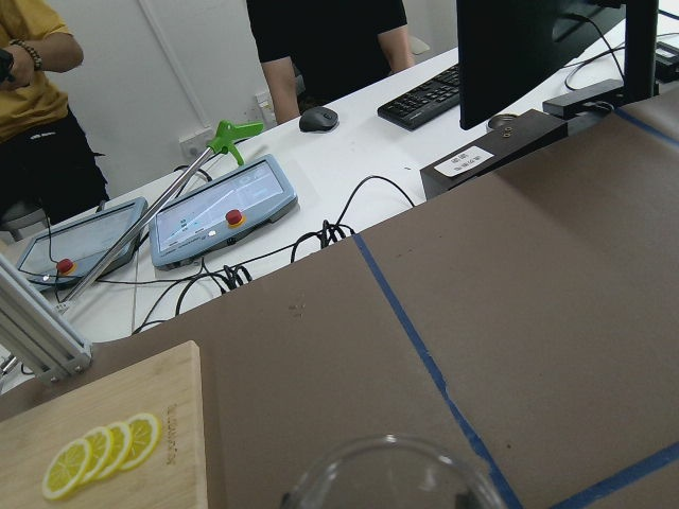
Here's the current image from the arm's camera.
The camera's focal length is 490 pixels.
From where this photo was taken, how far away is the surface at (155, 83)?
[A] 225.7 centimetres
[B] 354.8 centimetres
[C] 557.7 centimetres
A

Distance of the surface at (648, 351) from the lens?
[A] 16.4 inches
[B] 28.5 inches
A

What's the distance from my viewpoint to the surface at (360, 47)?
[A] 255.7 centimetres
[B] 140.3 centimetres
B

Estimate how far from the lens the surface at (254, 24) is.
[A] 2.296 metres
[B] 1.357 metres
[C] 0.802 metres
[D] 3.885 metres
B

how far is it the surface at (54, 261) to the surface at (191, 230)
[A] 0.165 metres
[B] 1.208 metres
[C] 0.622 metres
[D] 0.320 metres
D

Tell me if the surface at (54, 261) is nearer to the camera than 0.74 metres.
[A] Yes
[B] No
B

